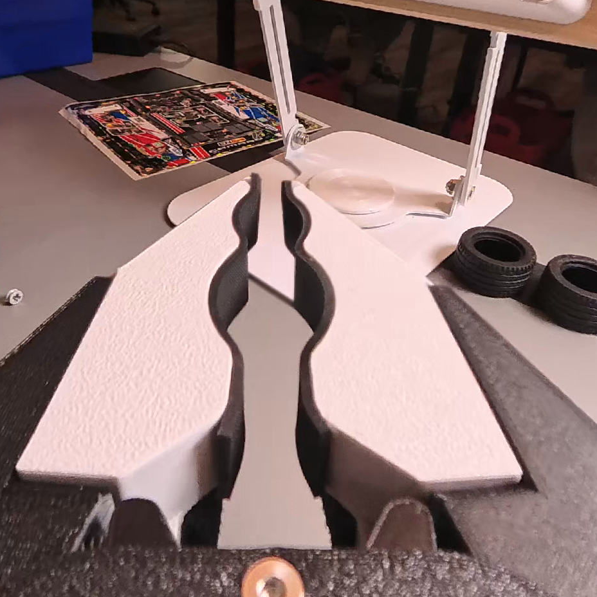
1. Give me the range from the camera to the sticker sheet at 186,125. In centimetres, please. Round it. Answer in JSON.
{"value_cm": 46}
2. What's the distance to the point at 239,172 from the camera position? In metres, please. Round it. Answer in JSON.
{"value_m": 0.39}
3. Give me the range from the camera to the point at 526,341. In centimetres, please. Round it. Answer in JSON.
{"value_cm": 28}
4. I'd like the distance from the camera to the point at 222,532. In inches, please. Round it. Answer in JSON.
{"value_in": 8}
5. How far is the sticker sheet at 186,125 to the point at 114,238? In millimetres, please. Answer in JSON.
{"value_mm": 188}
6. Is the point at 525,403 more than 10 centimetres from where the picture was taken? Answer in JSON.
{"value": false}
